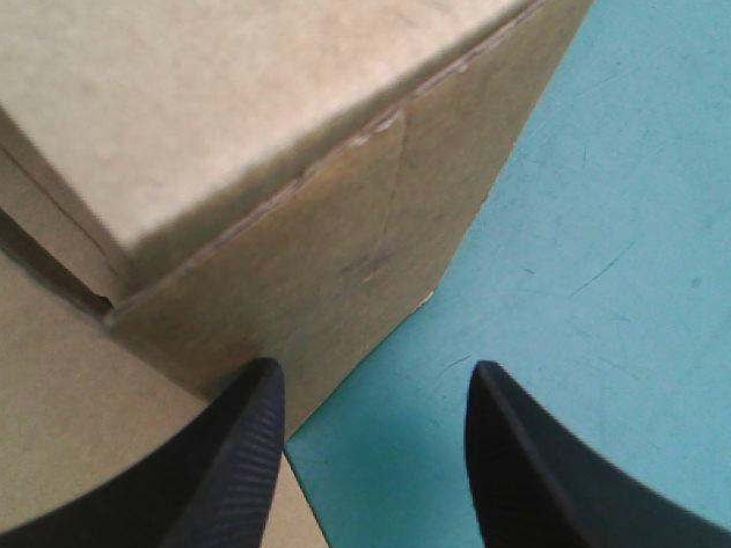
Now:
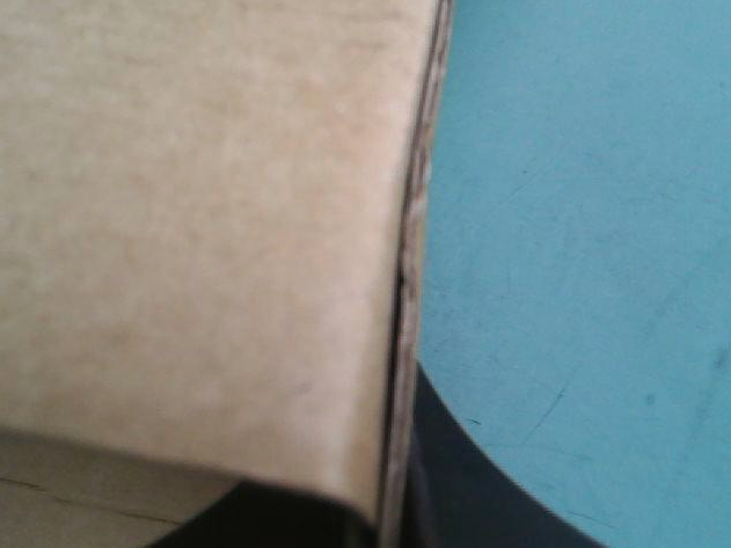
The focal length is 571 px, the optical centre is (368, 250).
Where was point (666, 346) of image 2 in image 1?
[721, 240]
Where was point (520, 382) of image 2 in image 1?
[577, 247]
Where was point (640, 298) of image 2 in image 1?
[706, 194]
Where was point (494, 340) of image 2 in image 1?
[560, 207]
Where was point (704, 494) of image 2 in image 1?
[729, 369]
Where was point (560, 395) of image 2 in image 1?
[611, 264]
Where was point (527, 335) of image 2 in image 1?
[592, 208]
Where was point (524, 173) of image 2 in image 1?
[618, 64]
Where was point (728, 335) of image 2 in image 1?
out of view
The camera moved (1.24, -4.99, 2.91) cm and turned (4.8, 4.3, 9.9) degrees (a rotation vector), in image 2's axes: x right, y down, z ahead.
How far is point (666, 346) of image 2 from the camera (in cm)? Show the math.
Same point in image 1: (721, 240)
Lens distortion: small
Corrected for the turn = (721, 240) rotated by (-4.8, -4.3, -9.9) degrees = (661, 233)
Shift in y = 233 − 346 = -113 px
Pixels from centre = 233 − 250 = -17 px
Depth = (focal length × move down − pixels from centre × move ahead) / shift = (571 × (-4.99) − (-17) × 2.91) / (-113) = (-2849.29 − (-49.47)) / (-113) = -2799.82 / (-113) = 24.8 cm
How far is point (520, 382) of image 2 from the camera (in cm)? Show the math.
Same point in image 1: (577, 247)
Lens distortion: small
Corrected for the turn = (577, 247) rotated by (-4.8, -4.3, -9.9) degrees = (530, 263)
Shift in y = 263 − 382 = -119 px
Pixels from centre = 263 − 250 = 13 px
Depth = (focal length × move down − pixels from centre × move ahead) / shift = (571 × (-4.99) − 13 × 2.91) / (-119) = (-2849.29 − 37.83) / (-119) = -2887.12 / (-119) = 24.3 cm
